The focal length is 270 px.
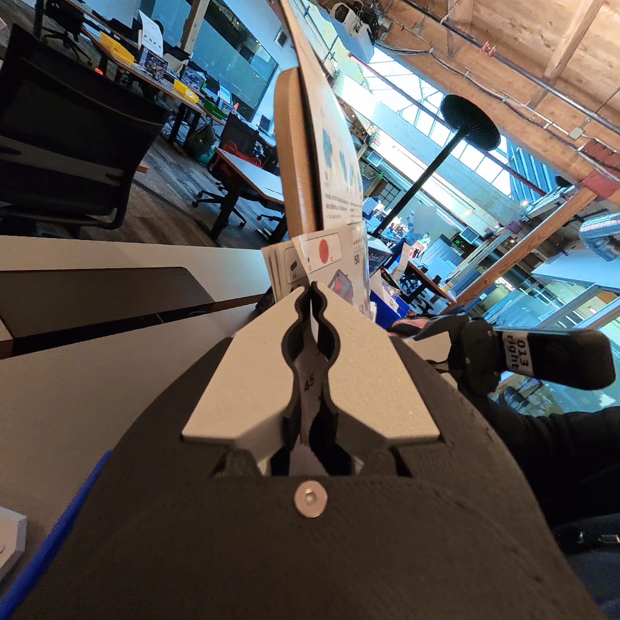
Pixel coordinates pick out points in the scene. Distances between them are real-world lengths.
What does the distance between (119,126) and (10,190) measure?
455mm

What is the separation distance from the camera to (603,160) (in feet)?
10.176

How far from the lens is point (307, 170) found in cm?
15.6

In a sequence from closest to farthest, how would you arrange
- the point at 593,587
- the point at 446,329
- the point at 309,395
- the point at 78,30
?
the point at 309,395 → the point at 446,329 → the point at 593,587 → the point at 78,30

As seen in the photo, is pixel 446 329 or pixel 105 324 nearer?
pixel 446 329

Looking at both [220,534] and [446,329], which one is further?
[446,329]

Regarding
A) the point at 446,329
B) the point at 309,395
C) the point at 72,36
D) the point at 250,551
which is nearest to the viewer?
the point at 250,551

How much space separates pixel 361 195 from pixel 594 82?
4418 millimetres

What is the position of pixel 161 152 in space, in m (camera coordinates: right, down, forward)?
(-1.960, -2.080, 3.599)

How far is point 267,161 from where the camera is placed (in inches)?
179.09

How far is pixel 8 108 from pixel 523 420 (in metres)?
1.513

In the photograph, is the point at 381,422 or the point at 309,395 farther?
the point at 309,395

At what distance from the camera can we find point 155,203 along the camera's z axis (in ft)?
8.282

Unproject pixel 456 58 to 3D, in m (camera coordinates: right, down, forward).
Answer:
(1.963, -3.346, 3.593)

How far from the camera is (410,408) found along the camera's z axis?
69mm

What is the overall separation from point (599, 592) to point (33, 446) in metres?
0.568

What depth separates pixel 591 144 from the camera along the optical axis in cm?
312.3

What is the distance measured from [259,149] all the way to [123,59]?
1.991 metres

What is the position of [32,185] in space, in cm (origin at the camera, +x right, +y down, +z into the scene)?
(-104.7, -46.8, 103.1)

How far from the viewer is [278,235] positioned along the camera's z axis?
10.942ft

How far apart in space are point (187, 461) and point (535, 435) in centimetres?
52.8

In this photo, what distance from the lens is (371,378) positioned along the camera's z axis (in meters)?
0.078

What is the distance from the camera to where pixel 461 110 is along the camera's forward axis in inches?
56.51
